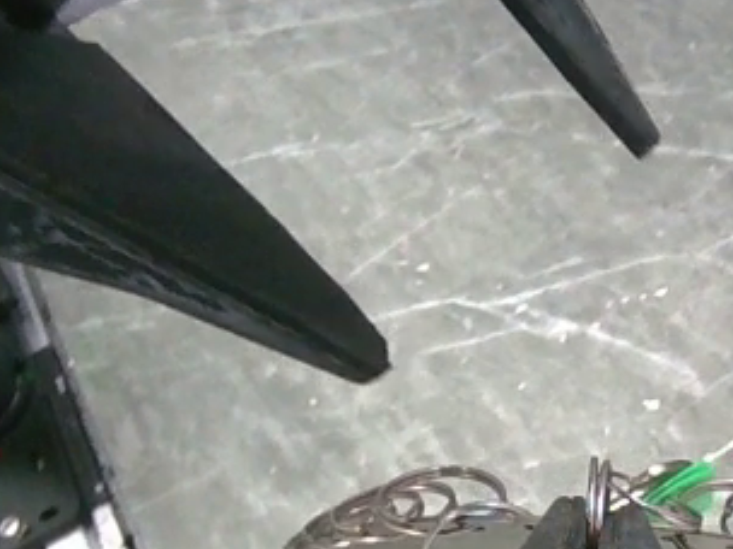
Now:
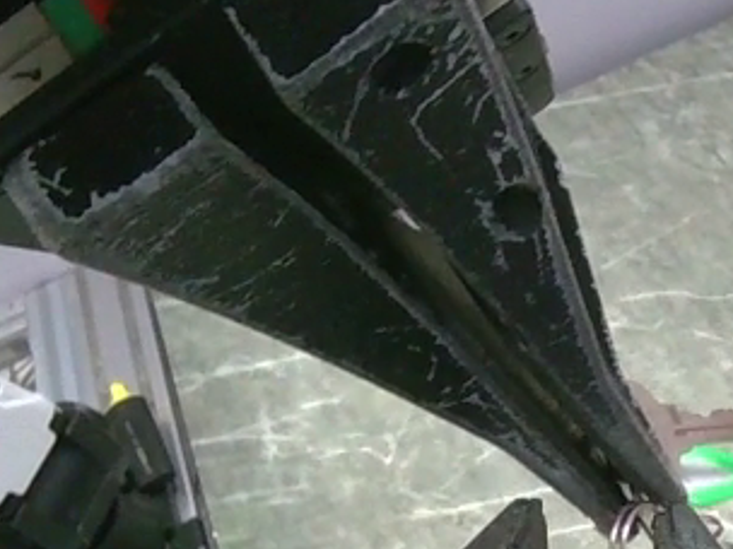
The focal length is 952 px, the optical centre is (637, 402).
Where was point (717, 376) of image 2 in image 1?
[597, 183]
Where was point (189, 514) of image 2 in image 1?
[40, 343]
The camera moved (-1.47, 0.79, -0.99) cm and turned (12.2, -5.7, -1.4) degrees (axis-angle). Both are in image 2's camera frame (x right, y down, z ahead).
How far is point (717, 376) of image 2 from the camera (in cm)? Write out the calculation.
Match in image 1: (597, 183)
Lens distortion: small
Without the rotation = (597, 183) rotated by (-12.2, 5.7, 1.4) degrees = (695, 390)
Parallax in x = 695 - 717 = -22 px
Pixels from centre = 695 - 637 = 58 px
Depth = (focal length × move right - pixels from centre × move ahead) / parallax = (952 × (-1.47) - 58 × (-0.99)) / (-22) = (-1399.44 - (-57.42)) / (-22) = -1342.02 / (-22) = 61.0 cm
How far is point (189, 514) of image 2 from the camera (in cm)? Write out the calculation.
Match in image 1: (40, 343)
Lens distortion: too large to triangulate
Estimated depth ≈ 60.8 cm
